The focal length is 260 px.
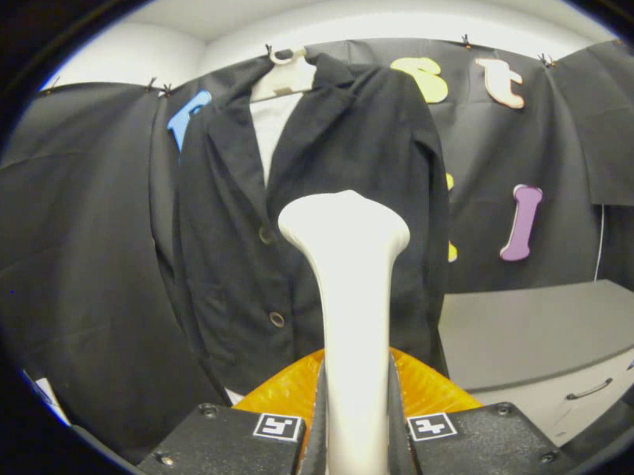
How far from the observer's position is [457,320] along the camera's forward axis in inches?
14.76

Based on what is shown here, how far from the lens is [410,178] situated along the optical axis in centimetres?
29.3

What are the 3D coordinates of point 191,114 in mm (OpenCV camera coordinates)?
(-573, -615, 892)

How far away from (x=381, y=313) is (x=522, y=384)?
0.260m

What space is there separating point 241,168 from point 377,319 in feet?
1.000

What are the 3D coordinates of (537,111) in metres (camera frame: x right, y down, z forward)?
(0.765, -0.577, 0.557)

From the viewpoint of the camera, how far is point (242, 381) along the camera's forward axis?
358mm

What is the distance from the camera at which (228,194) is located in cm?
34.5

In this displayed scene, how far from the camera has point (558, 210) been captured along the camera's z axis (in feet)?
2.015

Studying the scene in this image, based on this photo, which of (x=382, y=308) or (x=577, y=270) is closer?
(x=382, y=308)

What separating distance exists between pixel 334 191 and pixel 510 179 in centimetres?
71.3

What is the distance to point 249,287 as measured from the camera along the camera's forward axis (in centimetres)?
34.8

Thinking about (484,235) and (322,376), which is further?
(484,235)

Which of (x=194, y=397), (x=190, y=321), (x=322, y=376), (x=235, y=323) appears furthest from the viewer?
(x=194, y=397)

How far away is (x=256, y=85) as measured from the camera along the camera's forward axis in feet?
1.185

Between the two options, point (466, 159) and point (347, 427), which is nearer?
point (347, 427)

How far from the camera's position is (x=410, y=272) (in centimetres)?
29.1

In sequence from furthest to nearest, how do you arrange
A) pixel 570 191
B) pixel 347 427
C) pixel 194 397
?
1. pixel 194 397
2. pixel 570 191
3. pixel 347 427

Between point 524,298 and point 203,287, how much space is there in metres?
0.606

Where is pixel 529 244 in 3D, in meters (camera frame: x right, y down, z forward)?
(0.754, 0.013, 0.687)

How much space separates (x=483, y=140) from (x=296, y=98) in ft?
2.158

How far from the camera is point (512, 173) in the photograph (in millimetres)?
645

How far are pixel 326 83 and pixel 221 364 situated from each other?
1.764 feet
